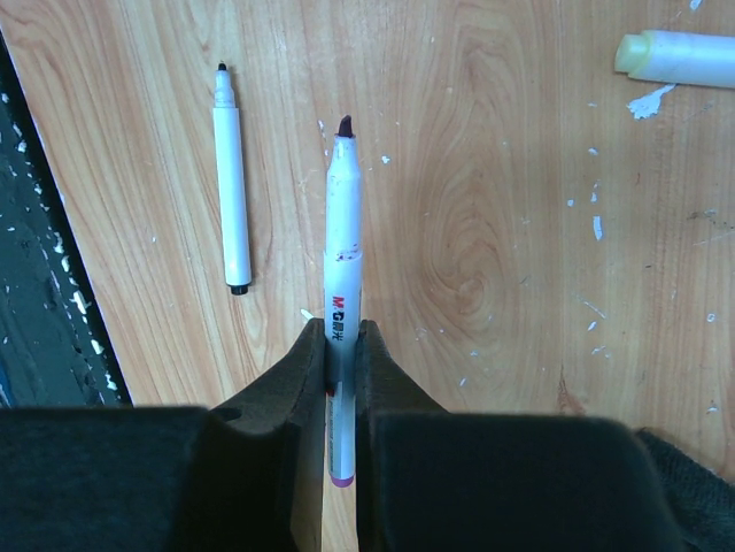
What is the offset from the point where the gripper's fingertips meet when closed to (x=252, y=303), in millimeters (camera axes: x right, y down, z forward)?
(-41, -7, 40)

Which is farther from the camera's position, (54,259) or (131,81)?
(54,259)

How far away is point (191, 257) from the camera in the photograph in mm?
187

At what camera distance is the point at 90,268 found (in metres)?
0.197

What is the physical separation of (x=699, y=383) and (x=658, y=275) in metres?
0.049

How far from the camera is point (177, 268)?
0.190 meters

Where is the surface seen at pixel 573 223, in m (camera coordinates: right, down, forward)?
(0.074, -0.017, 0.157)

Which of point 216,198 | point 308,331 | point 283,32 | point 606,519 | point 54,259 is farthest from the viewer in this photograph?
point 54,259

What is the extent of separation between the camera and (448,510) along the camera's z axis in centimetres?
3.0

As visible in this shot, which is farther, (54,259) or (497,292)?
(54,259)

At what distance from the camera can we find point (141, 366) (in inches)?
8.31

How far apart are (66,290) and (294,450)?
18.9 cm

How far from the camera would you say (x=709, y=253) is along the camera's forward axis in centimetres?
15.3

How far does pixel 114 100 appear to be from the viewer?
169 millimetres

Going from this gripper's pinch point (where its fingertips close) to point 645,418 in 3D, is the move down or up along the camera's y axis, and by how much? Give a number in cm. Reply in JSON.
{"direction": "down", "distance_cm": 3.9}

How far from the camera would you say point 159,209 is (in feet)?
0.596

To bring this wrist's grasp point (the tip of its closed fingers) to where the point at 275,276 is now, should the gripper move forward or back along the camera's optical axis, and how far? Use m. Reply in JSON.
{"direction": "forward", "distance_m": 0.034}

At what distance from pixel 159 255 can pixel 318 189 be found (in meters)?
0.077

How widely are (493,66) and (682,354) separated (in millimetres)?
127

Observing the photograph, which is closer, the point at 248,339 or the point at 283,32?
the point at 283,32

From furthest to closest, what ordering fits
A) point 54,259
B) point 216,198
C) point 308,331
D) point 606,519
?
point 54,259 → point 216,198 → point 308,331 → point 606,519

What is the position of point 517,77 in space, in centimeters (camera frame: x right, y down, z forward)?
(5.0, -6.4, 14.5)

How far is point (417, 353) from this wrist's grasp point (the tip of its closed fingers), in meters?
0.048

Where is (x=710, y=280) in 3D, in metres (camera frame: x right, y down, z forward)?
(0.122, 0.002, 0.156)

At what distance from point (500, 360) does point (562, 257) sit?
4.8 centimetres

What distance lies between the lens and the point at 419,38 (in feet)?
0.478
